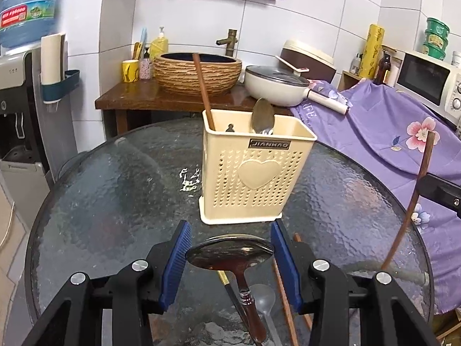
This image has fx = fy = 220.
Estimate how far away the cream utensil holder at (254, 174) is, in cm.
30.0
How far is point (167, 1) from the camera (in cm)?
87.3
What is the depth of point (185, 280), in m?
0.244
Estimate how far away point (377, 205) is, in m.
0.424
